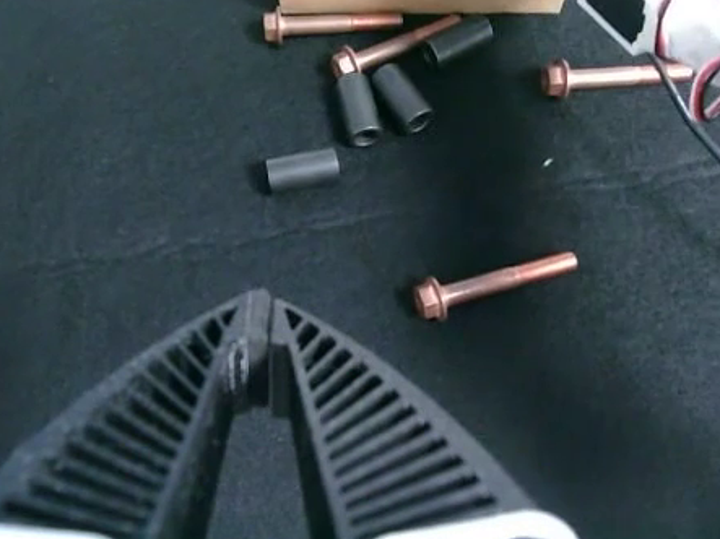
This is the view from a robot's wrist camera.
More than 80 cm between the camera and the black cloth-covered bench at (46, 80)? Yes or no?
No
From where this photo was taken, how far away is the spot at pixel (533, 283), in centimeters? A rough figure will do.
34
Please report the distance between the lens and the black sleeve at (459, 41). Report lengths in centimeters. A rough figure will do.
37
Looking at this photo, would you say the spot at pixel (620, 482) is nearer to the camera than the spot at pixel (187, 85)? Yes or no?
Yes
Based on this photo, what's the distance between the black sleeve at (459, 41) and the black cloth-covered bench at (46, 80), in centimeters? A rough figure will do.
21
What is the true 3D distance from the spot at pixel (650, 492) to the spot at pixel (187, 85), in centimeters? A rough figure will do.
28
